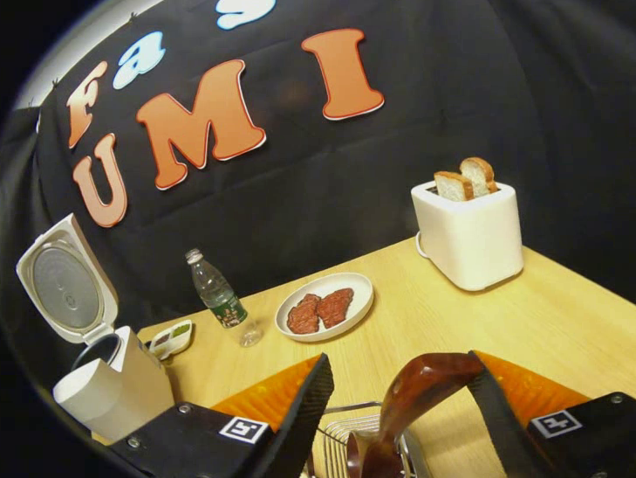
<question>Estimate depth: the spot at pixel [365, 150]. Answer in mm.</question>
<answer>About 683 millimeters</answer>
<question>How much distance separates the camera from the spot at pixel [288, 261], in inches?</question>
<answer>About 31.4 inches</answer>
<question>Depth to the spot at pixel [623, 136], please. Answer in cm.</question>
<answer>About 30.3 centimeters</answer>
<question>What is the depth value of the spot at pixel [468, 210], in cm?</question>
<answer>About 32.5 centimeters</answer>
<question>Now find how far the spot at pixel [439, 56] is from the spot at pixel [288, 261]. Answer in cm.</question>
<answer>About 79.1 centimeters</answer>
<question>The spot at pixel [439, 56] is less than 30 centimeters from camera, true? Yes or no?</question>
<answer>No</answer>
